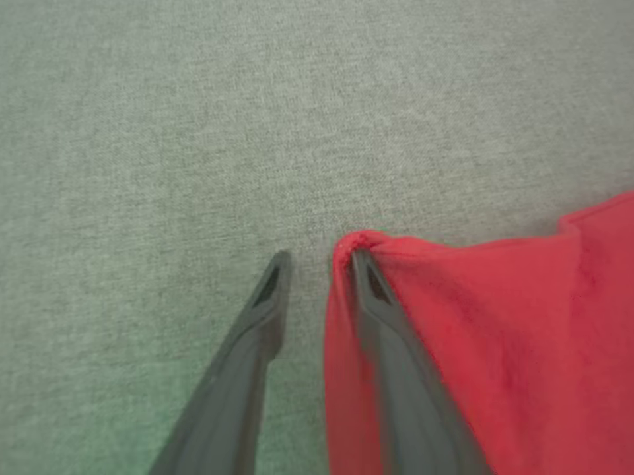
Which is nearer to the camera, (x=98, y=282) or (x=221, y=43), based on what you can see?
(x=98, y=282)

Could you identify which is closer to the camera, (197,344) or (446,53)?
(197,344)

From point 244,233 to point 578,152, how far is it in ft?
0.43

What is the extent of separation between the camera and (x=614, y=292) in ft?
0.33

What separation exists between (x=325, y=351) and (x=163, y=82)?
0.12m

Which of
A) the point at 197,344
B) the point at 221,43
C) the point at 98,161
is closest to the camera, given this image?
the point at 197,344

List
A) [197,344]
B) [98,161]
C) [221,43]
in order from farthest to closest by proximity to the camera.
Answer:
[221,43], [98,161], [197,344]

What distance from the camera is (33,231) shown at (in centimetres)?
10.2

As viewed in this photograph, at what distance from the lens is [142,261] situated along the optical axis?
0.10m

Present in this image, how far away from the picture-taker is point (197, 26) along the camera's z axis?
14.0 cm

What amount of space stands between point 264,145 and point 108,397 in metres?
0.09

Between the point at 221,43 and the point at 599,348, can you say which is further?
the point at 221,43

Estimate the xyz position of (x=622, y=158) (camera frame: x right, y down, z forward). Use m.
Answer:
(0.123, -0.032, 0.124)

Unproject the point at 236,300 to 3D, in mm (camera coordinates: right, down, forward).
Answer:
(-24, 19, 96)

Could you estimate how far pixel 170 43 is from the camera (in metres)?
0.14

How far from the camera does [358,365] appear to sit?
0.09 m

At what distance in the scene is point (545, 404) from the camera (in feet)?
0.29

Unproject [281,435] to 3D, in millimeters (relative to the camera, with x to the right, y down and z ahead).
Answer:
(-10, 55, 85)

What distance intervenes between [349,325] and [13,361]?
100 mm

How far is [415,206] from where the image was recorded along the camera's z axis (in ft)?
0.36

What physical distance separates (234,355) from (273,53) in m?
0.12

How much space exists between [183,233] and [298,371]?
0.185 ft

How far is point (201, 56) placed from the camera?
13.3cm
